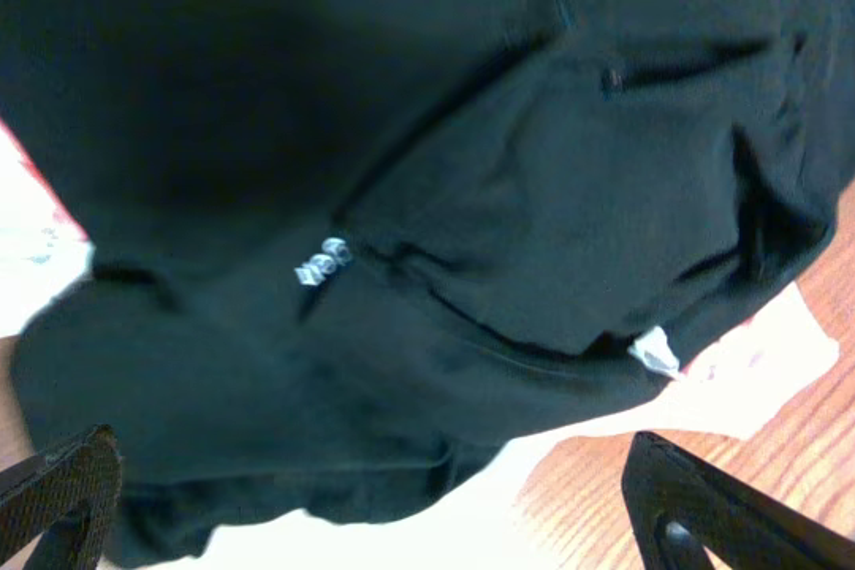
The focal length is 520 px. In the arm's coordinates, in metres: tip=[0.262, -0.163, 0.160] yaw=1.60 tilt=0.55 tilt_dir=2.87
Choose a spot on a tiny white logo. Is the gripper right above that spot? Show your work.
Tiny white logo: pixel (325, 262)
Spot straight below the gripper: (316, 389)
Gap right in the image ≈ 0.002 m
Gap up in the image ≈ 0.056 m
Image right, in the arm's axes = (cos(yaw), sin(yaw)) = (cos(1.60), sin(1.60)) = (-0.029, 1.000)
Image up, in the arm's axes = (-sin(yaw), cos(yaw)) = (-1.000, -0.029)
Move = gap right × image right + gap up × image up = 0.002 × (-0.029, 1.000) + 0.056 × (-1.000, -0.029) = (-0.056, 0.000) m
Target = tip + move = (0.262, -0.163) + (-0.056, 0.000) = (0.206, -0.163) m
Distance to move = √((-0.056)² + 0.000²) = 0.056 m
Lined up (within 0.02 m)? 0.056 ≥ 0.02, so no
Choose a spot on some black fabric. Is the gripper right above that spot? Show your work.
Black fabric: pixel (423, 208)
Spot straight below the gripper: (316, 389)
Gap right in the image ≈ 0.040 m
Gap up in the image ≈ 0.078 m
Image right, in the arm's axes = (cos(yaw), sin(yaw)) = (cos(1.60), sin(1.60)) = (-0.029, 1.000)
Image up, in the arm's axes = (-sin(yaw), cos(yaw)) = (-1.000, -0.029)
Move = gap right × image right + gap up × image up = 0.040 × (-0.029, 1.000) + 0.078 × (-1.000, -0.029) = (-0.079, 0.038) m
Target = tip + move = (0.262, -0.163) + (-0.079, 0.038) = (0.183, -0.125) m
Distance to move = √((-0.079)² + 0.038²) = 0.088 m
Lined up (within 0.02 m)? 0.088 ≥ 0.02, so no
